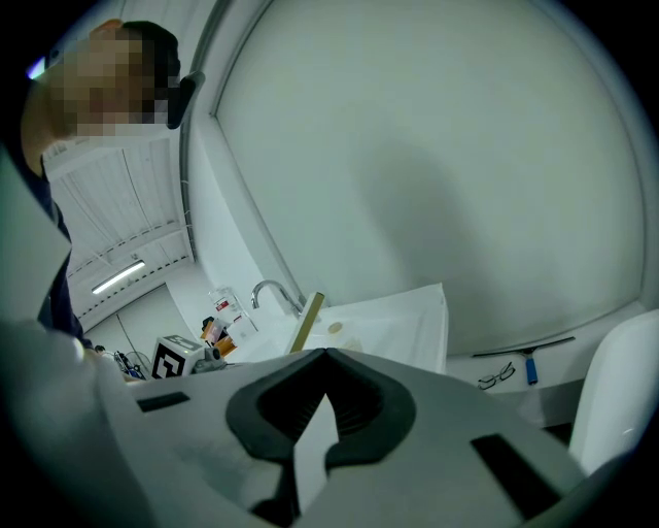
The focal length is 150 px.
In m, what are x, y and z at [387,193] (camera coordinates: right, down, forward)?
(0.180, -0.215, 0.431)

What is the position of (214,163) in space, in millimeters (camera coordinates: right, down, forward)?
(-743, -658, 777)

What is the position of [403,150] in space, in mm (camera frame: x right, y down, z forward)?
(208, -317, 351)

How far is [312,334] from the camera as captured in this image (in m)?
0.551

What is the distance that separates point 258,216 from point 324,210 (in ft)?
1.693

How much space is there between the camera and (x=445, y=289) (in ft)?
1.382

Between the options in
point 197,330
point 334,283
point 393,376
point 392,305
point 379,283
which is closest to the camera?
point 393,376

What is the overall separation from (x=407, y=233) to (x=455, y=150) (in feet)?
0.884

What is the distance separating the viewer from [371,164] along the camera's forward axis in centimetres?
42.2

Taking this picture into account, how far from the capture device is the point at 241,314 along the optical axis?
1.551 m

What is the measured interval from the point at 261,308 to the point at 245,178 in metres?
0.922

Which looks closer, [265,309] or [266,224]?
[266,224]

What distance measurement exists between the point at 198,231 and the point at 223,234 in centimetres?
141.8

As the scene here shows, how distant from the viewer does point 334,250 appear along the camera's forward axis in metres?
0.650

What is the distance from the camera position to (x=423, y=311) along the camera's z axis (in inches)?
13.03

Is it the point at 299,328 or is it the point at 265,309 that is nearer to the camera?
the point at 299,328

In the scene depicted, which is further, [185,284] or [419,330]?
[185,284]

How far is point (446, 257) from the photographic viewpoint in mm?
393

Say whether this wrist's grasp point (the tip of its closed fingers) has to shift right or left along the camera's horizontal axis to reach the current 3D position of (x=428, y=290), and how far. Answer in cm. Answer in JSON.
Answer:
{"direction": "right", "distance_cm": 24.4}

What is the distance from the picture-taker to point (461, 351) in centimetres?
43.8

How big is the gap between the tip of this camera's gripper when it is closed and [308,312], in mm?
109

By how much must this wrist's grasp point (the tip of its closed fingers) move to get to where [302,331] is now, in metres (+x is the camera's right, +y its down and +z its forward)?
(-0.029, 0.041, 0.098)

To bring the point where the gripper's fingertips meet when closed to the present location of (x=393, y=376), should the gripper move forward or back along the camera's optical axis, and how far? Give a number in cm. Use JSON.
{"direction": "back", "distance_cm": 4.3}

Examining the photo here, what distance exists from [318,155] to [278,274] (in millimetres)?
648

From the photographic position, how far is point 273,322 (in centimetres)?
89.7

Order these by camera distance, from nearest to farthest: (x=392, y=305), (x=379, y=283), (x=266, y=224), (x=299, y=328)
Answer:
1. (x=299, y=328)
2. (x=392, y=305)
3. (x=379, y=283)
4. (x=266, y=224)

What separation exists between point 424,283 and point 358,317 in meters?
0.243
